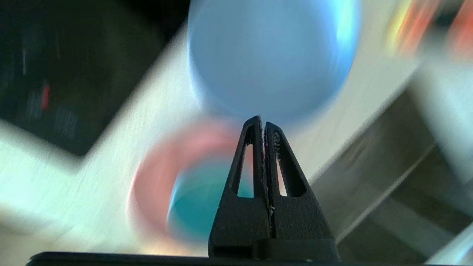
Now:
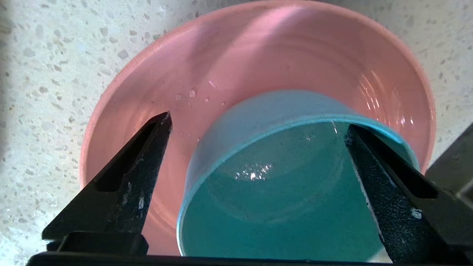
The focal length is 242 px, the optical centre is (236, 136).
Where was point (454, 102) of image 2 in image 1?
[309, 171]
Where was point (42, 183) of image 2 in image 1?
[104, 165]
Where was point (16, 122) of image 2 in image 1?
[110, 134]
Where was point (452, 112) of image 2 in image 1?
[309, 175]
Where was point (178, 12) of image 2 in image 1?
[198, 108]
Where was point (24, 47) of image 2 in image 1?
[131, 106]
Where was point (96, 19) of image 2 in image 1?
[165, 103]
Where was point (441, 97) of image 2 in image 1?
[303, 167]
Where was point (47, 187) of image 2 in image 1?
[105, 168]
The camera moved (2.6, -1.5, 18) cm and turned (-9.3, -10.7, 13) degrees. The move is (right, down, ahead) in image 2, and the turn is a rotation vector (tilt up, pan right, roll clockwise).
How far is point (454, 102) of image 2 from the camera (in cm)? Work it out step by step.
Match in image 1: (309, 171)
Lens distortion: small
Without the rotation = (309, 171) rotated by (9.3, 10.7, -13) degrees = (363, 109)
Disparity in x = 363 - 454 = -91 px
Pixels from centre = 363 - 236 = 127 px
Depth = (focal length * move right - pixels from centre * move ahead) / disparity = (242 * 2.6 - 127 * 18) / (-91) = (629.2 - 2286) / (-91) = -1656.8 / (-91) = 18.2 cm
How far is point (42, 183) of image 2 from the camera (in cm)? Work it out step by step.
Match in image 1: (104, 165)
Lens distortion: small
Without the rotation = (104, 165) rotated by (9.3, 10.7, -13) degrees = (163, 147)
Disparity in x = 163 - 42 = 121 px
Pixels from centre = 163 - 236 = -73 px
Depth = (focal length * move right - pixels from centre * move ahead) / disparity = (242 * 2.6 - (-73) * 18) / 121 = (629.2 - (-1314)) / 121 = 1943.2 / 121 = 16.1 cm
